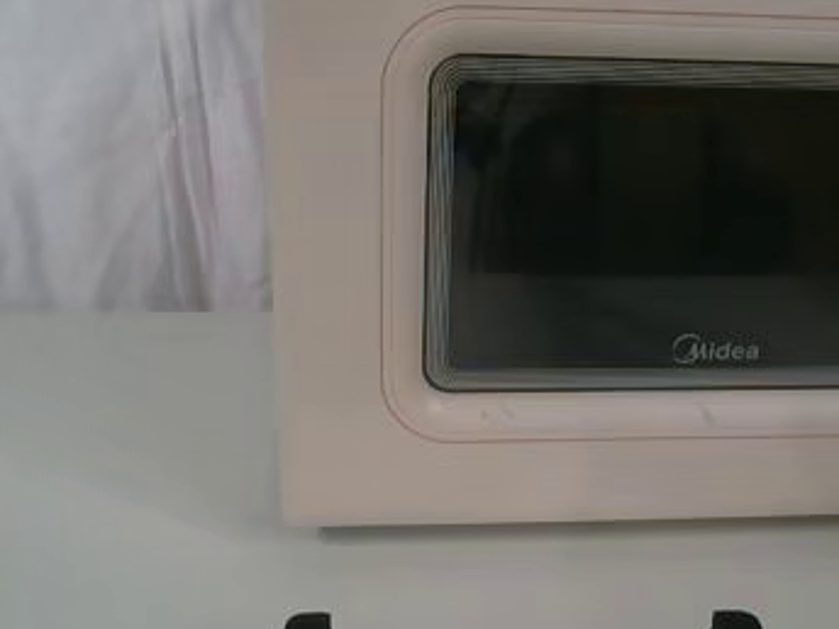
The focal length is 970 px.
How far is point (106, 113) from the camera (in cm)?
65.5
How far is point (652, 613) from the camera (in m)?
0.365
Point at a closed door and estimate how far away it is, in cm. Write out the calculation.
Location: (740, 227)
Edge pixels: (734, 387), (743, 65)
Size in the image = sqrt((743 - 734)**2 + (387 - 65)**2) = 322 px
Physical size ~ 12.5 cm
Distance = focal length * physical size / size in the image = 970 * 12.5 / 322 = 37.7 cm
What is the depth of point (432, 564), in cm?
39.2
